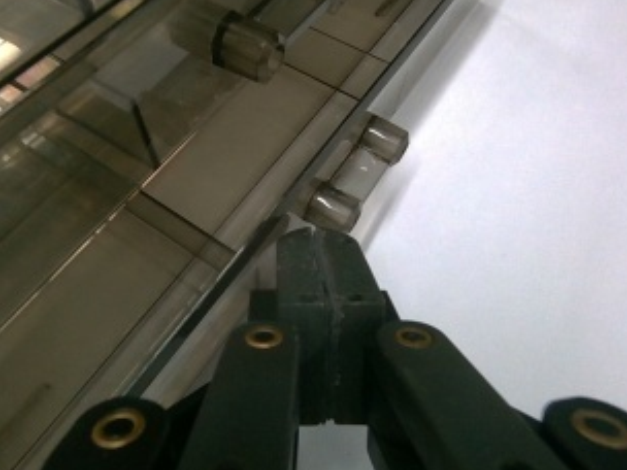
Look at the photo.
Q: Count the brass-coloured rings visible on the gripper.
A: Four rings
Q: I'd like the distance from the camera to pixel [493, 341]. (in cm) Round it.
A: About 12 centimetres.
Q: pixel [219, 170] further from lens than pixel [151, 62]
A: Yes.
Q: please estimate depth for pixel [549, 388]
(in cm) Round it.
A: About 11 centimetres.
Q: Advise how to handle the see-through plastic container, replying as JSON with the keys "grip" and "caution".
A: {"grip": "hold the protruding handle gently and pull straight", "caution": "avoid scratching or knocking the hard plastic panels"}
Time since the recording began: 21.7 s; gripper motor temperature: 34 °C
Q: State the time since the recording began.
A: 21.7 s
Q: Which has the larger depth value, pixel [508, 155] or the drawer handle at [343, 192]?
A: Pixel [508, 155].
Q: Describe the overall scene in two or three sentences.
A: A black gripper with closed jaws reaches in from the bottom of the view. In front of it is a see-through, smoky plastic container with protruding handle parts. A plain white surface fills the right side.
